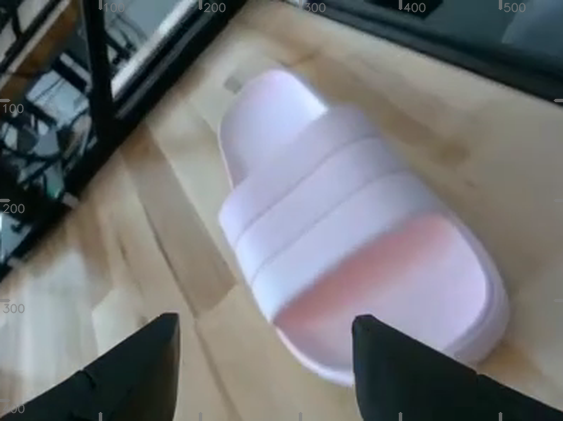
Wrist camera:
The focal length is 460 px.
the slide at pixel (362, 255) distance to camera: 0.206 metres
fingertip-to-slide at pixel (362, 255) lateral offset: Right by 0.049 metres
